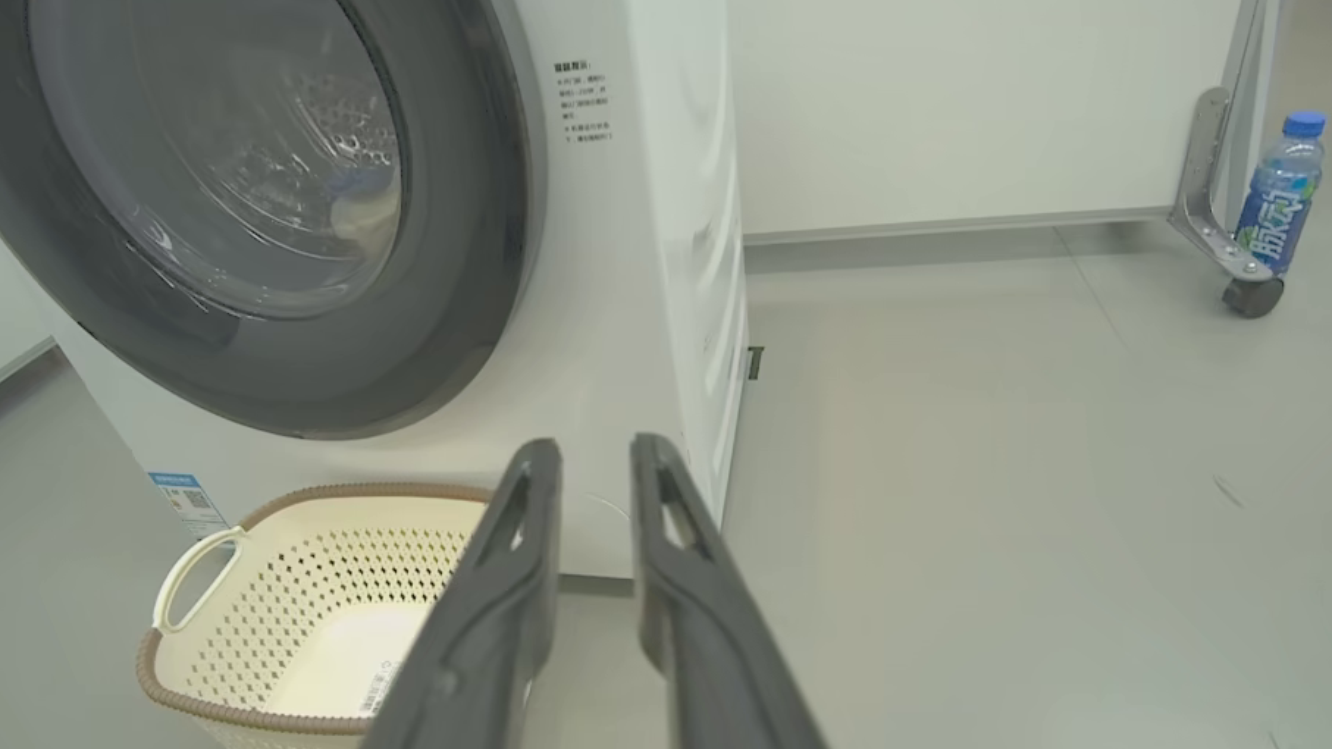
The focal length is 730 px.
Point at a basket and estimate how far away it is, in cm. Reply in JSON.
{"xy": [272, 663], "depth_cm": 64.9}
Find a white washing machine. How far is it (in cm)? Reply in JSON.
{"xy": [312, 71], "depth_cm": 52.4}
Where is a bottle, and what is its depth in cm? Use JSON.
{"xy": [1284, 185], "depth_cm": 85.5}
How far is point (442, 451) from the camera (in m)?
0.620
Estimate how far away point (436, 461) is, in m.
0.629
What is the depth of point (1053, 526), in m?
0.651
